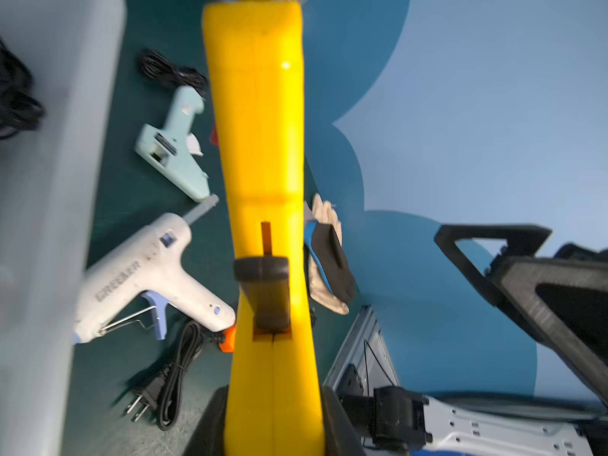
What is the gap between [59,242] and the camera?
11.3 centimetres

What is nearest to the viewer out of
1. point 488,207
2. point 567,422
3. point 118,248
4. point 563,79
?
point 118,248

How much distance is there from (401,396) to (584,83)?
0.54 metres

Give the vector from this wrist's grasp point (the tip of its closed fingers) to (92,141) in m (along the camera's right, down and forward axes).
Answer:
(-0.112, -0.103, 0.047)

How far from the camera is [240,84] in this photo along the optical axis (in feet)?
0.17

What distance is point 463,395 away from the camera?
67.7 cm

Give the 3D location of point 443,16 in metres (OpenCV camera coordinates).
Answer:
(0.244, -0.349, 0.503)

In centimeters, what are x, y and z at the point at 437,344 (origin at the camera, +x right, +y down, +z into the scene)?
(33.8, 28.0, 67.0)

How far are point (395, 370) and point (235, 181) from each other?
0.83 m

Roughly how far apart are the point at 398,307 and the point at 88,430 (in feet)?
2.17

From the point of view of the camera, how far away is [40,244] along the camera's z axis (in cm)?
11.3

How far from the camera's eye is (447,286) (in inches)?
24.59

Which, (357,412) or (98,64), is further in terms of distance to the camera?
(357,412)

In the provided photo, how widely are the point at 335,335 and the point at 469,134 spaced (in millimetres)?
454

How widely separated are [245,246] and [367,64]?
0.61m

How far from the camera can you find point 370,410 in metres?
0.42

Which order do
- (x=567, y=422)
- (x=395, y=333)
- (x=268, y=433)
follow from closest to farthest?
(x=268, y=433), (x=567, y=422), (x=395, y=333)

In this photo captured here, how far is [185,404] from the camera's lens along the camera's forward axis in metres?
0.25

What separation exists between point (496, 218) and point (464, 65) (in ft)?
0.91

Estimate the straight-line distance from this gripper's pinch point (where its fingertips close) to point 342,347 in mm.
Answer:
500

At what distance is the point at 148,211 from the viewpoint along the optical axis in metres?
0.27

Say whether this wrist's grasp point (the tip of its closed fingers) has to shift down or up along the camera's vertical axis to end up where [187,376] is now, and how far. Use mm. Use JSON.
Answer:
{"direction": "down", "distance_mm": 95}

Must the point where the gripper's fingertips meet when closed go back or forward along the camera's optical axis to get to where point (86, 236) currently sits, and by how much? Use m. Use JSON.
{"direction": "forward", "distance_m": 0.033}

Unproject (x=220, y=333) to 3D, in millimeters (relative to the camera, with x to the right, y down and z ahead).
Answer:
(-103, 121, 296)

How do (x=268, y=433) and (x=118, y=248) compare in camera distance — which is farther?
(x=118, y=248)

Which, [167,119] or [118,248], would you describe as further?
[167,119]

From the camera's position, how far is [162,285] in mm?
230
